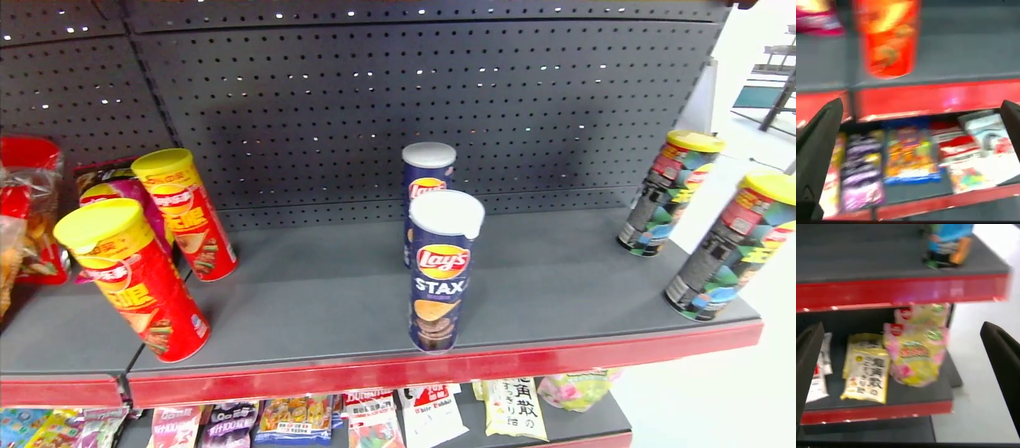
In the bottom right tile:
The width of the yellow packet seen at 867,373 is 117 mm.
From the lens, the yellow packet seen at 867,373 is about 660 mm away.
